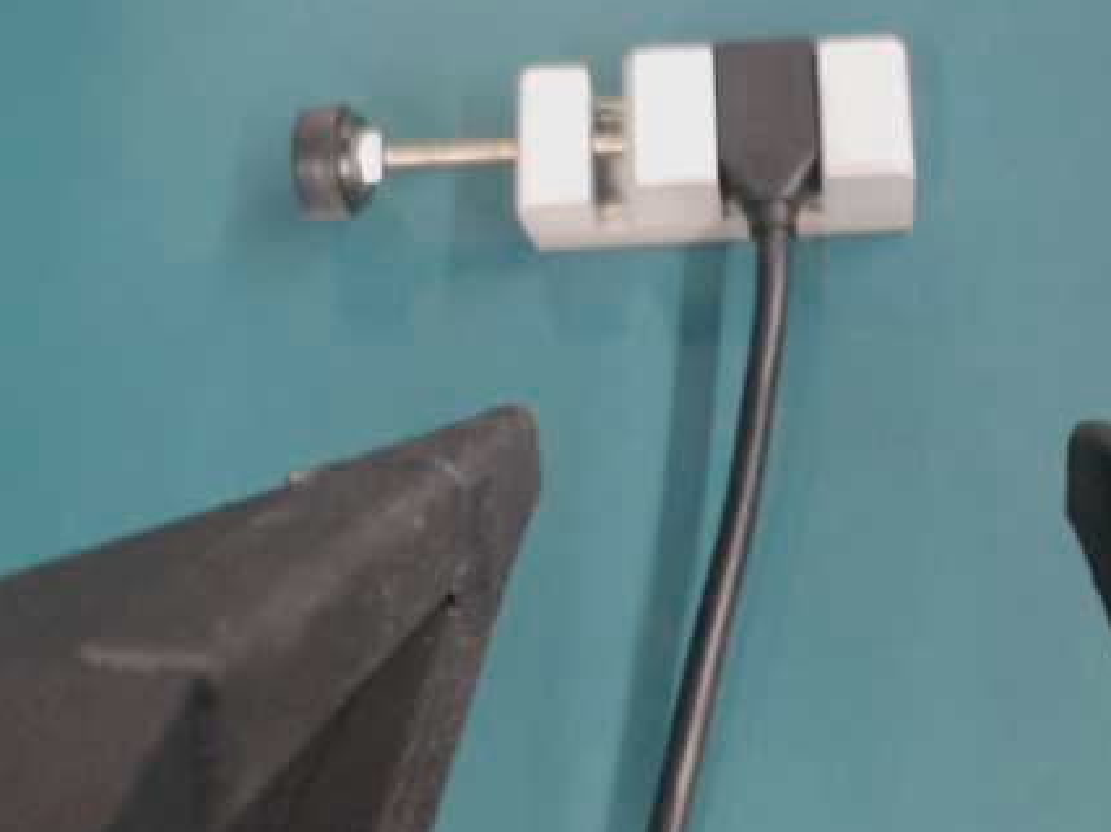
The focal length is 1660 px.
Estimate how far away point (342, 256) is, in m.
0.290
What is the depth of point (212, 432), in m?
0.279
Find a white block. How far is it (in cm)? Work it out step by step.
Pixel: (555, 92)
Opposite edges: (556, 66), (556, 248)
Size in the image = 248 - 66 = 182 px
Real size ≈ 3.1 cm
Depth = focal length × real size / size in the image = 1660 × 3.1 / 182 = 28.3 cm
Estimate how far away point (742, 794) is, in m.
0.253
